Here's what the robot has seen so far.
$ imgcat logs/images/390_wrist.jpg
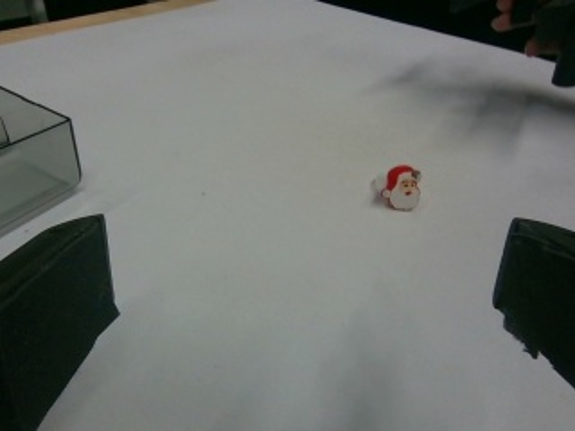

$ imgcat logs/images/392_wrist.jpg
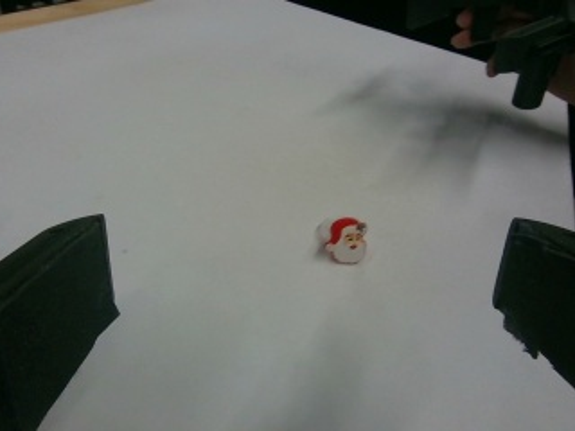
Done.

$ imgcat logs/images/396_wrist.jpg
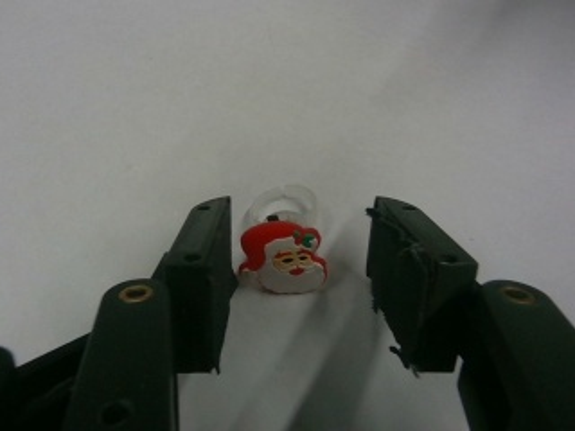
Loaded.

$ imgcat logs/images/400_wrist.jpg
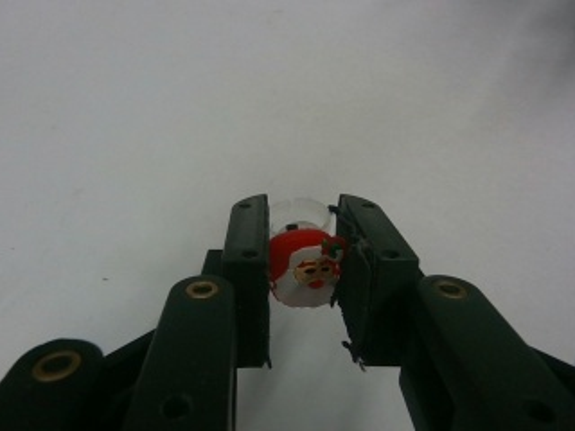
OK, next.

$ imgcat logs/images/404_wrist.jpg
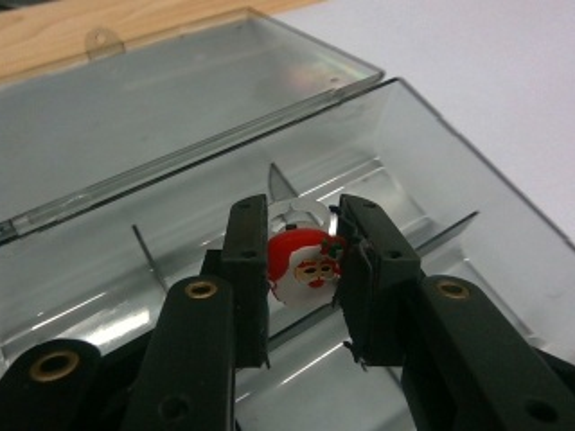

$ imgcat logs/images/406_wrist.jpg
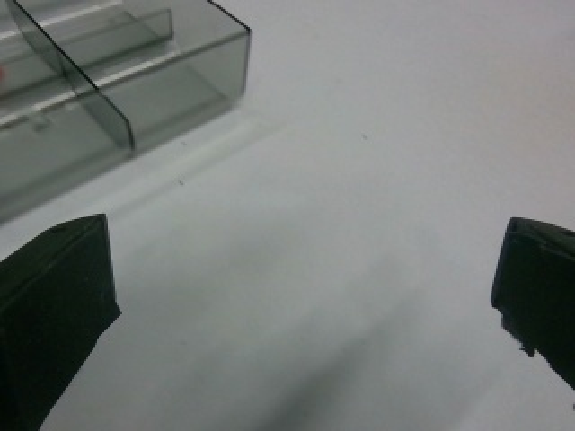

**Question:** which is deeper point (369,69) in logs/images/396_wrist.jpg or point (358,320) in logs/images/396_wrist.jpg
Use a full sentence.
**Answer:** Measured from the camera, the farther of point (369,69) in logs/images/396_wrist.jpg and point (358,320) in logs/images/396_wrist.jpg is point (369,69) in logs/images/396_wrist.jpg.

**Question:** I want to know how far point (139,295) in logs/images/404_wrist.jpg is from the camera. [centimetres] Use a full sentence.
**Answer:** The z-distance from the camera to point (139,295) in logs/images/404_wrist.jpg is 15.1cm.

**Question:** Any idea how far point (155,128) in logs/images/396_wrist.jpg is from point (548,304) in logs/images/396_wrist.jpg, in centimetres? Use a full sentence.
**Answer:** The estimated distance from point (548,304) in logs/images/396_wrist.jpg to point (155,128) in logs/images/396_wrist.jpg is 12.6cm.

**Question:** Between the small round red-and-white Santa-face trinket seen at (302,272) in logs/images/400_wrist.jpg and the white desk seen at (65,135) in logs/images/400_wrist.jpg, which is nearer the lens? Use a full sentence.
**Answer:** Between the white desk seen at (65,135) in logs/images/400_wrist.jpg and the small round red-and-white Santa-face trinket seen at (302,272) in logs/images/400_wrist.jpg, the one that comes first in depth is the small round red-and-white Santa-face trinket.

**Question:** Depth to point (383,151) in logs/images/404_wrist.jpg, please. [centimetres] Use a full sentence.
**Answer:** From the look of it, point (383,151) in logs/images/404_wrist.jpg is 19.9cm from the camera.

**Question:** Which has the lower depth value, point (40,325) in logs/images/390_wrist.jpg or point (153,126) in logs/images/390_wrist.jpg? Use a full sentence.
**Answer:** Of point (40,325) in logs/images/390_wrist.jpg and point (153,126) in logs/images/390_wrist.jpg, the shallower in depth is point (40,325) in logs/images/390_wrist.jpg.

